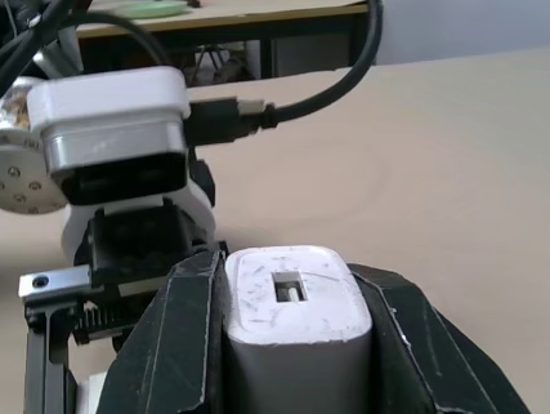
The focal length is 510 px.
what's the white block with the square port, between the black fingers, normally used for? Charging devices over USB
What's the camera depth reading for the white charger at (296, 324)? About 7.3 centimetres.
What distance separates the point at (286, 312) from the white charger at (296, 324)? Looks like 0.3 centimetres.
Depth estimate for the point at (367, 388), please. Its depth is about 7.5 centimetres.
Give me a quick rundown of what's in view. Two black gripper fingers hold a white block with a small port over a plain beige tabletop. On the left is a white and silver device with a black cable plugged into it, next to some metal and black hardware. Another table with something pale green on it is in the background.
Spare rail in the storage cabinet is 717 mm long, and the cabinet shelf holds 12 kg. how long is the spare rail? The spare rail is 717 mm long.
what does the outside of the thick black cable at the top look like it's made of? It looks like a rubbery plastic.
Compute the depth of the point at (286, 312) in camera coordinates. Depth: 7.5 centimetres.
